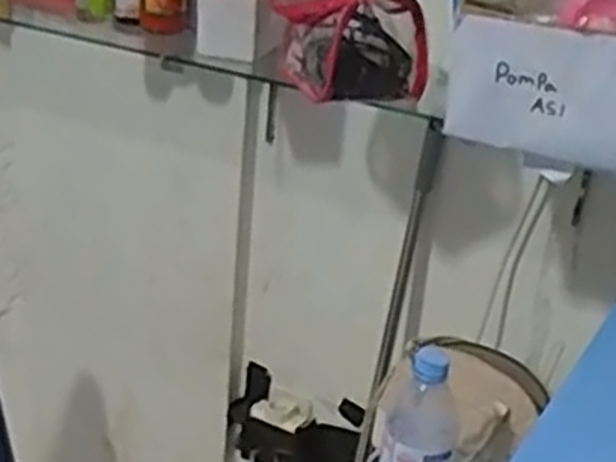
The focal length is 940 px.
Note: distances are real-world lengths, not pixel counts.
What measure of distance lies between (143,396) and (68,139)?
0.488 meters

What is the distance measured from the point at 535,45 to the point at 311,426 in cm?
83.0

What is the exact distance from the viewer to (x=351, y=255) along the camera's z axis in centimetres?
142.2

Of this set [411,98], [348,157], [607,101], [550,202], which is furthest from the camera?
[348,157]

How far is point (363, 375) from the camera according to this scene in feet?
4.762

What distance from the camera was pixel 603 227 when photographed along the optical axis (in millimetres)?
1217

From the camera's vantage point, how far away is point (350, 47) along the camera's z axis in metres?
1.031

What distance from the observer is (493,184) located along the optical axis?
124.5cm

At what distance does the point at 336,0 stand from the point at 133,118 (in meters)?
0.664

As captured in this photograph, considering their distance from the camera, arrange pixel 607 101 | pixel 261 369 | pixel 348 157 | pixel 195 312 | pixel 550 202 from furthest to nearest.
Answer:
pixel 195 312 > pixel 261 369 > pixel 348 157 > pixel 550 202 > pixel 607 101

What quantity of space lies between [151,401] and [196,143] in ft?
1.671

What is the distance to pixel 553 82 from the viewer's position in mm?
857

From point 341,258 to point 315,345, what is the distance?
150mm

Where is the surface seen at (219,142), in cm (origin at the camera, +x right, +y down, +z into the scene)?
(-14.1, -13.8, 150.4)

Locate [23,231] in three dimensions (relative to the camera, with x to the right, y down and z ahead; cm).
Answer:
(-53.8, 0.1, 177.7)

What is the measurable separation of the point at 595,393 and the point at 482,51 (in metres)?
0.388

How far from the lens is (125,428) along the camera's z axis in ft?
5.648

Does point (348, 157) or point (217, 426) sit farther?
point (217, 426)

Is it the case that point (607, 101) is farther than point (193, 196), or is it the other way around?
point (193, 196)

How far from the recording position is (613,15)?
83.6 cm

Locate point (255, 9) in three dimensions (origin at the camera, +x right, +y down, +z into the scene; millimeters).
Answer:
(-63, -261, 1155)

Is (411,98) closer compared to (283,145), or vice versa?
(411,98)

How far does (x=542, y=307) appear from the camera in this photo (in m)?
1.266
